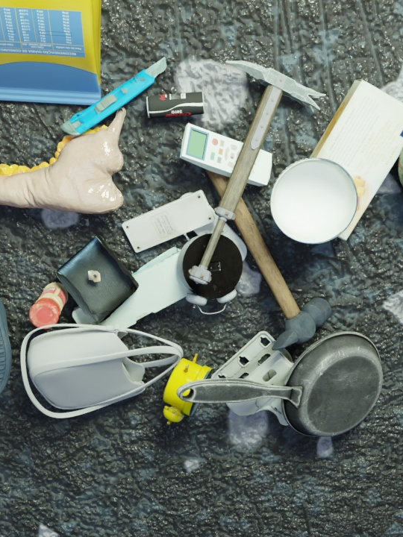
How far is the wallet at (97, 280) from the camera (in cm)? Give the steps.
Opposite edges: (72, 256), (118, 307)
Physical size ≈ 10.3 cm
Size in pixels = √((118 − 72)² + (307 − 256)²) = 69 px
Focal length ≈ 680 px
Depth = focal length × physical size ÷ size in pixels = 680 × 10.3 ÷ 69 = 101.5 cm
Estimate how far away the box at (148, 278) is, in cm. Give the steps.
Opposite edges: (73, 319), (180, 249)
Physical size ≈ 19.8 cm
Size in pixels = √((180 − 73)² + (319 − 249)²) = 128 px
Depth = focal length × physical size ÷ size in pixels = 680 × 19.8 ÷ 128 = 105.2 cm
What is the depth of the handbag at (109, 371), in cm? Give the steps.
Opposite edges: (19, 356), (182, 356)
Physical size ≈ 24.3 cm
Size in pixels = 182 − 19 = 163 px
Depth = focal length × physical size ÷ size in pixels = 680 × 24.3 ÷ 163 = 101.4 cm
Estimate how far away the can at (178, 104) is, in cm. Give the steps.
Opposite edges: (146, 106), (203, 103)
Physical size ≈ 8.1 cm
Size in pixels = √((203 − 146)² + (106 − 103)²) = 57 px
Depth = focal length × physical size ÷ size in pixels = 680 × 8.1 ÷ 57 = 96.6 cm
